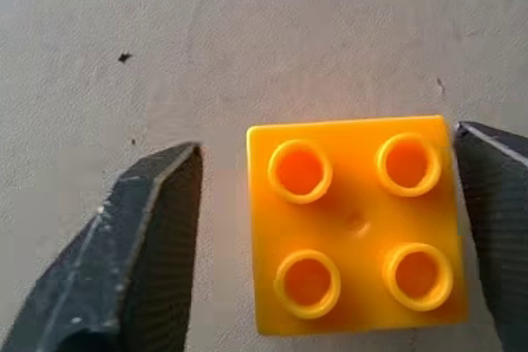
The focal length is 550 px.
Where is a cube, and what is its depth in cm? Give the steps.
Location: (356, 226)
Edge pixels: (350, 121), (362, 331)
Size in the image = √((362 − 350)² + (331 − 121)²) = 210 px
Actual size ≈ 3.5 cm
Depth = focal length × actual size ÷ size in the image = 550 × 3.5 ÷ 210 = 9.2 cm
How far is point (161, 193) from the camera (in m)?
0.081
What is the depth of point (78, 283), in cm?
6.3
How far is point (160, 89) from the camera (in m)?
0.128
